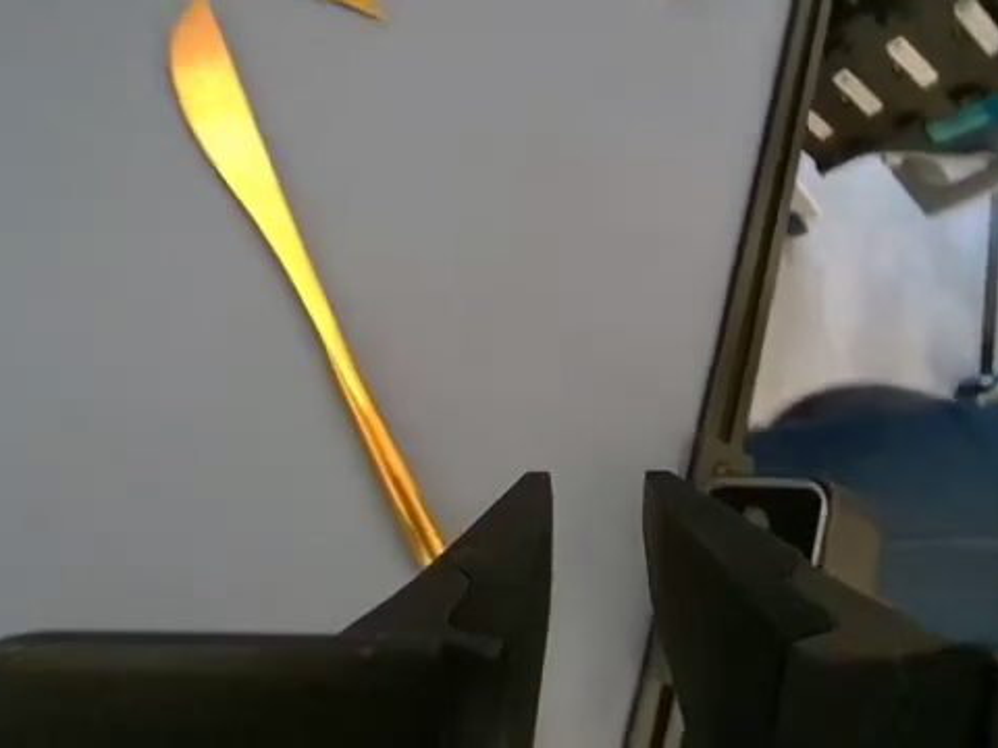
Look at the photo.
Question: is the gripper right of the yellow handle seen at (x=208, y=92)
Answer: Yes.

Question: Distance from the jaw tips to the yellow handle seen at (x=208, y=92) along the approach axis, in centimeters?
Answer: 8.0

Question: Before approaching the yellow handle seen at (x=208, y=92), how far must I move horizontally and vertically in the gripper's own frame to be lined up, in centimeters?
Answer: left 8.9, up 6.6

